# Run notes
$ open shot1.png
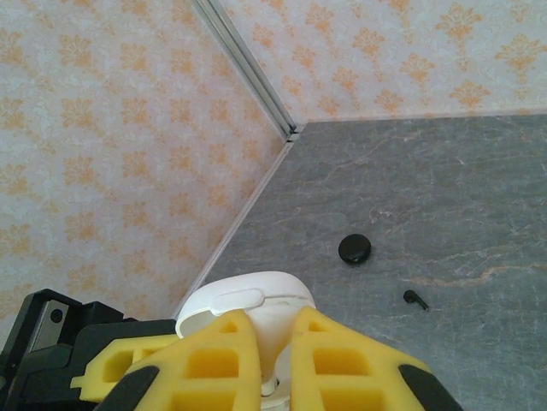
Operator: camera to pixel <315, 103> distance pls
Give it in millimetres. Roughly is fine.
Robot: 760 millimeters
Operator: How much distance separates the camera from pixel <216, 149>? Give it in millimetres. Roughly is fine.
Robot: 744 millimeters
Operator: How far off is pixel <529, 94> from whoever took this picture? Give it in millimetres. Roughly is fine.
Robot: 493 millimeters
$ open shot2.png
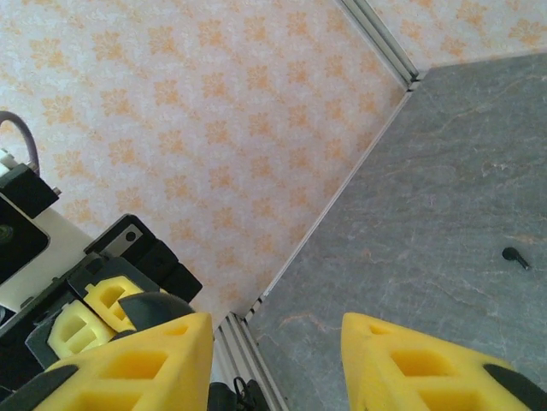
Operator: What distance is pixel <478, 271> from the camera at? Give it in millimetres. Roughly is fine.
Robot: 427 millimeters
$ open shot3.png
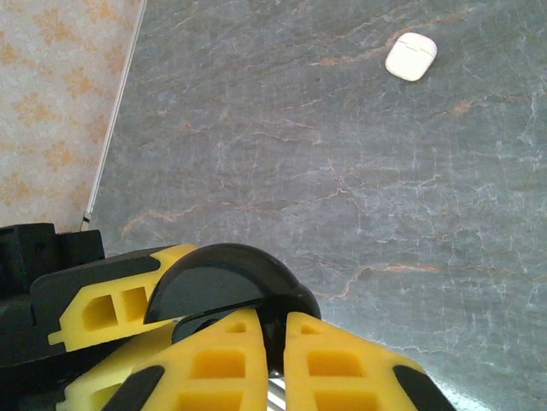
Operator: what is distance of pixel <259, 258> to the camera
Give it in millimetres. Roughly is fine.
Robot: 101 millimeters
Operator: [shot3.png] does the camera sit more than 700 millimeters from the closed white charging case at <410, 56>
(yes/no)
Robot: No
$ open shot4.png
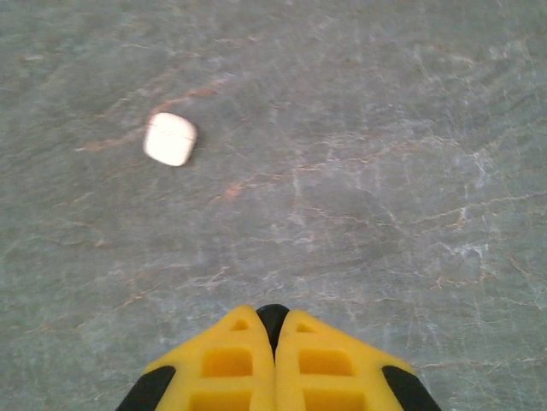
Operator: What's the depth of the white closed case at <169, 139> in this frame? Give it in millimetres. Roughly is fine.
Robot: 305 millimeters
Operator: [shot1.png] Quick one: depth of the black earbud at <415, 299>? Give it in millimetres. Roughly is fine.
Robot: 418 millimeters
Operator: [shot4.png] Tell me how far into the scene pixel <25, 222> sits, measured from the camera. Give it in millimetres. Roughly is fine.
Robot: 376 millimeters
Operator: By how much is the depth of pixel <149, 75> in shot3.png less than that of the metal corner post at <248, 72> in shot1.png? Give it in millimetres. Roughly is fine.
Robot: 179 millimeters
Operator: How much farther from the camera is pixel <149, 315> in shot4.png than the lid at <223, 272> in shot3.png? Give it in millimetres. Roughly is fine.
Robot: 238 millimeters
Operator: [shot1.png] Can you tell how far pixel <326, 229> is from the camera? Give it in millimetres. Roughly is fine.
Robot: 574 millimeters
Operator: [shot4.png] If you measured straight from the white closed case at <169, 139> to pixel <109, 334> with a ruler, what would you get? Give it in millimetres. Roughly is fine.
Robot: 216 millimeters
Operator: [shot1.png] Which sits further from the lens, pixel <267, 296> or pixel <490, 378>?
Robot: Pixel <490, 378>
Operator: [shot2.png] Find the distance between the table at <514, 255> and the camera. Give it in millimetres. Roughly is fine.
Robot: 398 millimeters
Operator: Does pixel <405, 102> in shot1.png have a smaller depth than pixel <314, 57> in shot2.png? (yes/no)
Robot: Yes
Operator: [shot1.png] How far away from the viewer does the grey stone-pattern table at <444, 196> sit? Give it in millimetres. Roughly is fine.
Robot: 494 millimeters
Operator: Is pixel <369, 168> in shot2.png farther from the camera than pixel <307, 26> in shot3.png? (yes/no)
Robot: Yes
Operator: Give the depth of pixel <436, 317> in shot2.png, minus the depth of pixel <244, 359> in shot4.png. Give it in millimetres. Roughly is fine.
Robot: 364 millimeters
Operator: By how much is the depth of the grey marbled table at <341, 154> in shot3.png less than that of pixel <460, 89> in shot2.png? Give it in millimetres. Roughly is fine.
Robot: 237 millimeters
